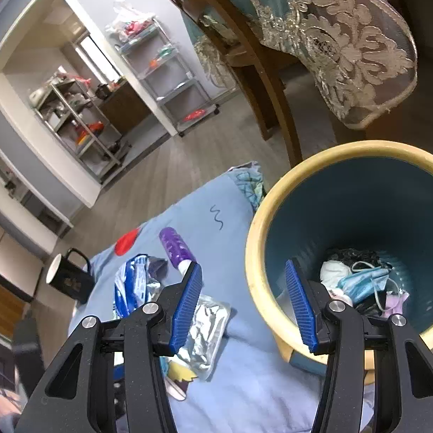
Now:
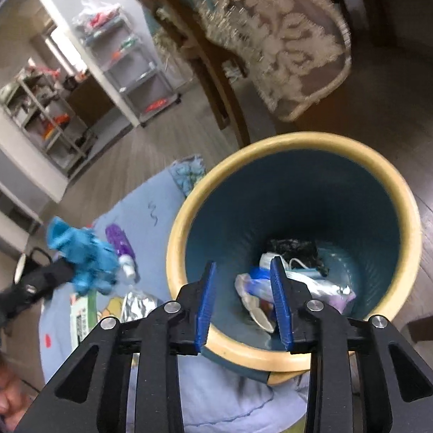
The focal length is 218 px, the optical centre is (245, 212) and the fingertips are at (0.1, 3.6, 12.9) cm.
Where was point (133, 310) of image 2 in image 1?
[200, 318]
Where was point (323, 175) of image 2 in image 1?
[390, 182]
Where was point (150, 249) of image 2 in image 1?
[217, 253]
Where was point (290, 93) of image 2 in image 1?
[363, 101]
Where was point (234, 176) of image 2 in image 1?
[308, 180]
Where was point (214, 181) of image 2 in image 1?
[291, 184]
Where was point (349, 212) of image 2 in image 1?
[411, 220]
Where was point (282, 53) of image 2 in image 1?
[359, 62]
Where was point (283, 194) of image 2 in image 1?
[350, 201]
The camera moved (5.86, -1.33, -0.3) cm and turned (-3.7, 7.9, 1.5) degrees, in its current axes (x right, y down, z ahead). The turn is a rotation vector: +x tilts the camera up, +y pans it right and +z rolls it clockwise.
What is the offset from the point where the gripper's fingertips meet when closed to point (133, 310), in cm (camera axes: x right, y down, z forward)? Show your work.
Match in image 1: (200, 318)
Lens distortion: too large to triangulate
Depth by eye: about 22.7 cm
Right of the camera: about -14.0 cm
Down from the camera: about 12.4 cm
Offset = (right, down, depth) - fingertips = (-14.0, 12.4, 22.7) - (0.1, 3.6, 12.9) = (-14.1, 8.8, 9.8) cm
If I closed now, would that point be between the fingertips? no
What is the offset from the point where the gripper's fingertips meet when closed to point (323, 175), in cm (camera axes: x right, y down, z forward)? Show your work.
Match in image 1: (390, 182)
Lens distortion: too large to triangulate
Depth by eye: about 27.1 cm
Right of the camera: about 10.3 cm
Down from the camera: about -4.9 cm
Offset = (right, down, depth) - fingertips = (10.3, -4.9, 27.1) - (0.1, 3.6, 12.9) = (10.2, -8.5, 14.2) cm
If I closed now, would that point be between the fingertips? no
